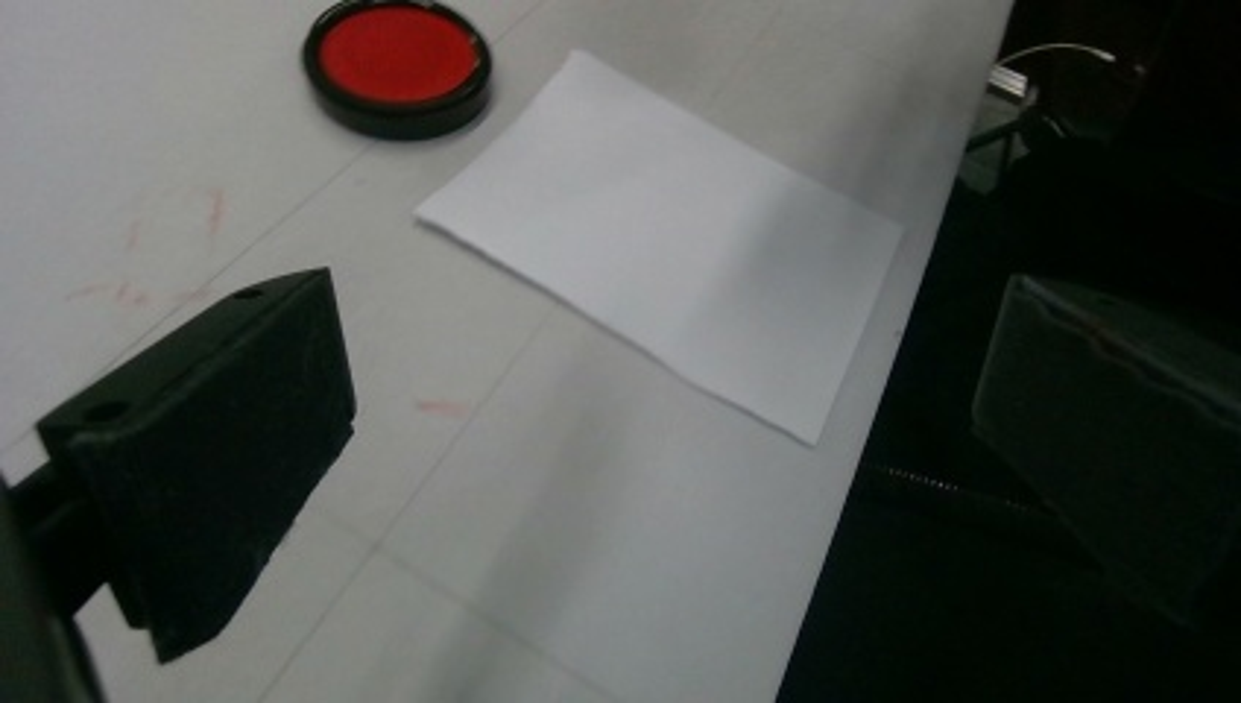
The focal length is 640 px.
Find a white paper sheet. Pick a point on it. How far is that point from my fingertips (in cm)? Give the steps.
Where the fingertips would meet: at (648, 324), depth ≈ 10.8 cm
White paper sheet: at (686, 241), depth ≈ 23.1 cm
Ahead = object depth - fingertip depth = 23.1 - 10.8 = 12.3 cm
Right of the fingertips ≈ 1.9 cm
Down from the fingertips ≈ -3.5 cm
Distance = sqrt(ahead^2 + right^2 + down^2) = sqrt(12.3^2 + 1.9^2 + (-3.5)^2) = 12.9 cm
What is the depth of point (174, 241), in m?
0.197
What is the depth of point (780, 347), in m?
0.215
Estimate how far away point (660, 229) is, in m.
0.231
